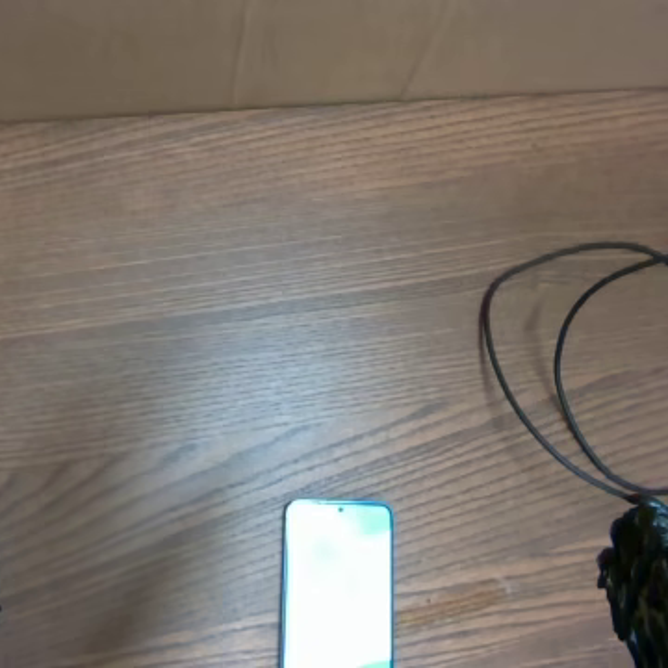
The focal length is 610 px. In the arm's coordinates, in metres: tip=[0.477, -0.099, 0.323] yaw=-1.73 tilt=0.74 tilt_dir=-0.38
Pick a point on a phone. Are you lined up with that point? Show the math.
Phone: at (338, 550)
Spot straight below the gripper: (188, 507)
Offset right in the picture ≈ 0.102 m
Offset up in the picture ≈ -0.028 m
Picture right, in the arm's axes = (cos(yaw), sin(yaw)) = (cos(-1.73), sin(-1.73)) = (-0.159, -0.987)
Picture up, in the arm's axes = (-sin(yaw), cos(yaw)) = (0.987, -0.159)
Move = offset right × picture right + offset up × picture up = 0.102 × (-0.159, -0.987) + (-0.028) × (0.987, -0.159) = (-0.044, -0.096) m
Goal = tip + move = (0.477, -0.099) + (-0.044, -0.096) = (0.433, -0.195) m
Distance to move = √((-0.044)² + (-0.096)²) = 0.106 m
Lined up (within 0.02 m)? 0.106 ≥ 0.02, so no
